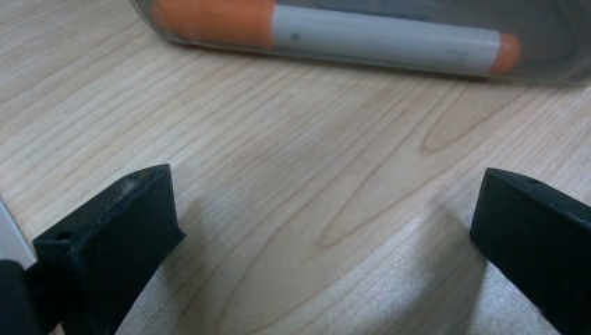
Prompt: Any idea how far pixel (x=489, y=318) is from the orange-capped marker seen at (x=335, y=35)? Tell me briefly.
Response: Just about 10.6 centimeters.

Prompt: What is the depth value of the orange-capped marker seen at (x=335, y=35)? Tell me briefly.
Response: 11.2 centimeters, roughly.

Prompt: Let me know the depth of pixel (x=310, y=229). Tell me briefly.
Response: Estimated at 9.8 centimeters.

Prompt: How far is pixel (x=271, y=274) from me, looking through this camera? Tell me briefly.
Response: 9.2 centimeters from the camera.

Prompt: What's the distance to pixel (x=201, y=127) from the camera position? Tell me briefly.
Response: Somewhere near 11.3 centimeters.

Prompt: How long would a straight line from pixel (x=534, y=203) to pixel (x=201, y=127) be? Tell me briefly.
Response: Close to 10.2 centimeters.

